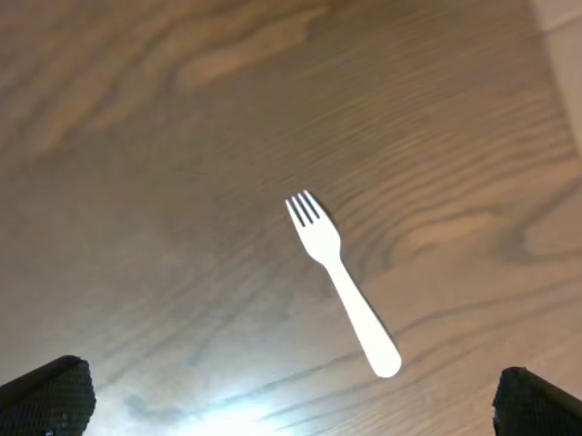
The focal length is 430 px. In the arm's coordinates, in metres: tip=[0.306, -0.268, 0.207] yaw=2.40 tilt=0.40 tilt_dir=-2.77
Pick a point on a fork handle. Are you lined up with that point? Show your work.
Fork handle: at (378, 344)
Where the gripper would land: (235, 264)
Error right in the image: about 0.110 m
Error up in the image: about -0.066 m
Image right, in the arm's axes = (cos(yaw), sin(yaw)) = (cos(2.40), sin(2.40)) = (-0.737, 0.675)
Image up, in the arm's axes = (-sin(yaw), cos(yaw)) = (-0.675, -0.737)
Move = error right * image right + error up * image up = 0.110 * (-0.737, 0.675) + (-0.066) * (-0.675, -0.737) = (-0.037, 0.123) m
Target = tip + move = (0.306, -0.268) + (-0.037, 0.123) = (0.269, -0.145) m
Length of the move = sqrt((-0.037)^2 + 0.123^2) = 0.128 m
Lined up (within 0.02 m)? 0.128 >= 0.02, so no
